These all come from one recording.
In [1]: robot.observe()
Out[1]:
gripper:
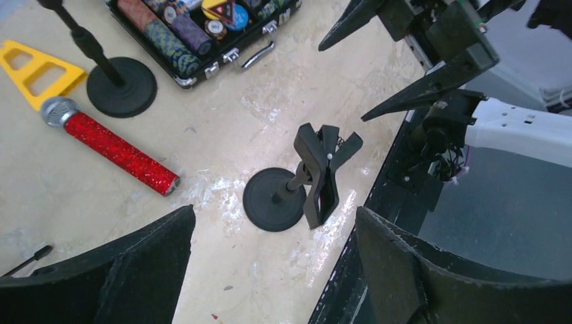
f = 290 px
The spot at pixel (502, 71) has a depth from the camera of six hundred fifty-four millimetres.
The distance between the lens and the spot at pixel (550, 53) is five hundred ninety-one millimetres.
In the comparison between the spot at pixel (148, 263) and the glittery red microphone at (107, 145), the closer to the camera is the spot at pixel (148, 263).
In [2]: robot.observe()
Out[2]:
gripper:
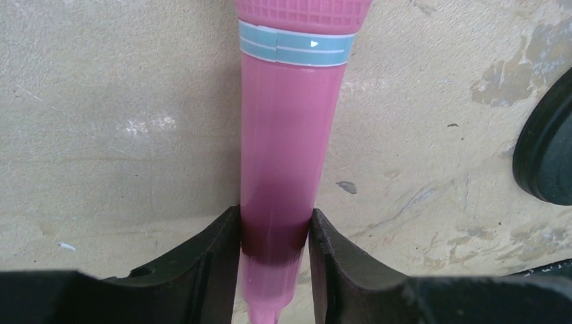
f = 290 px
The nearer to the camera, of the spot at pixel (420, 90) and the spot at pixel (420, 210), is the spot at pixel (420, 90).
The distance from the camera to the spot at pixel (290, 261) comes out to one hundred thirty-nine millimetres.
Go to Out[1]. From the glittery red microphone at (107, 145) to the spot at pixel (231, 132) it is one hundred ninety-four millimetres.
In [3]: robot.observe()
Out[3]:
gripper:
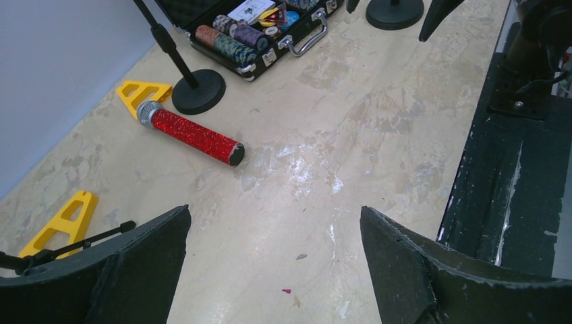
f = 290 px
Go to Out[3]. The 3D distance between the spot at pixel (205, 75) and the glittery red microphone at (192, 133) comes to one hundred sixty-two millimetres.
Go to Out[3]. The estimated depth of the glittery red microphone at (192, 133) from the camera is four hundred seventy-five millimetres.
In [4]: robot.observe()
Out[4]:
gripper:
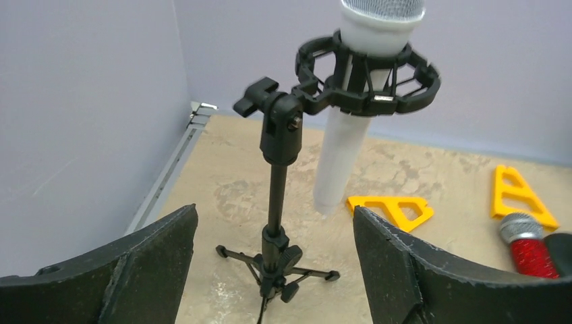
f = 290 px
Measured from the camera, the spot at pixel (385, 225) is one hundred thirteen millimetres away.
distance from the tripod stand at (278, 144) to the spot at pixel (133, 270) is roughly ninety millimetres
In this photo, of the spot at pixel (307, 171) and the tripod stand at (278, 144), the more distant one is the spot at pixel (307, 171).
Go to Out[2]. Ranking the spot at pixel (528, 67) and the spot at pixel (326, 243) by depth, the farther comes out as the spot at pixel (528, 67).
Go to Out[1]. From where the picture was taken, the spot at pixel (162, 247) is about one hundred eight millimetres away.
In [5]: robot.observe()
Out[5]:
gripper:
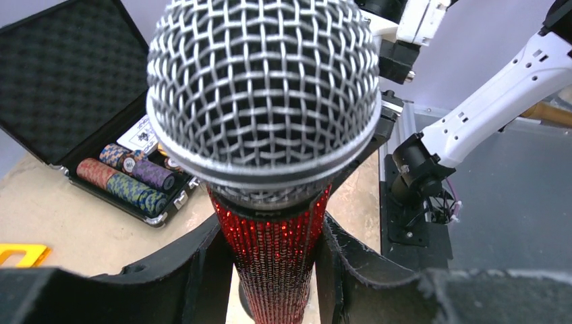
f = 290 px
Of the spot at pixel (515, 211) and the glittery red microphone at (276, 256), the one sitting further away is the spot at pixel (515, 211).
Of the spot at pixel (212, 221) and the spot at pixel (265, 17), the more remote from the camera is the spot at pixel (212, 221).
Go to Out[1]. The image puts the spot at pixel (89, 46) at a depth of three hundred seventy-four millimetres.
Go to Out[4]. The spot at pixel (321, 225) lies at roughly four hundred thirty-nine millimetres from the camera.
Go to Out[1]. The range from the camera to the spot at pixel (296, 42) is five hundred eighty-three millimetres.
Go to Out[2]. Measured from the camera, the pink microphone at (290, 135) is ninety-eight millimetres away.
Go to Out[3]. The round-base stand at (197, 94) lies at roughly five hundred fifty-one millimetres from the camera.
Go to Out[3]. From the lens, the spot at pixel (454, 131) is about four hundred twenty millimetres away.
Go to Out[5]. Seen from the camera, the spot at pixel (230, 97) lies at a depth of fifty-one millimetres.
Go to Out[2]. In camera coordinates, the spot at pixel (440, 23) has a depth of one hundred twenty-three millimetres.
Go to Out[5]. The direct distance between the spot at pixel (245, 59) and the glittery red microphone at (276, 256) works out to sixty-six millimetres.
